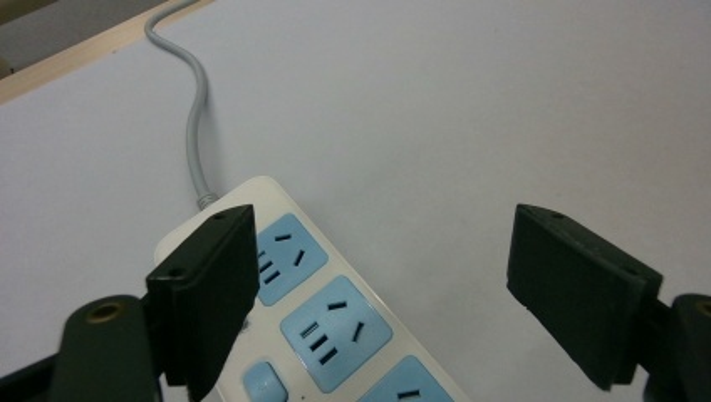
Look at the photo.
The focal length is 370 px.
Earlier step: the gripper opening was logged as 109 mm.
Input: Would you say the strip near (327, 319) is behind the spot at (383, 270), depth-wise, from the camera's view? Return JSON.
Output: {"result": false}
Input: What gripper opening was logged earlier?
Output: The gripper opening was logged as 109 mm.
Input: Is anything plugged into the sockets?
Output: No, nothing is plugged in
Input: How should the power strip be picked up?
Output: Grip its casing, not the cord
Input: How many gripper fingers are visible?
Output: Two
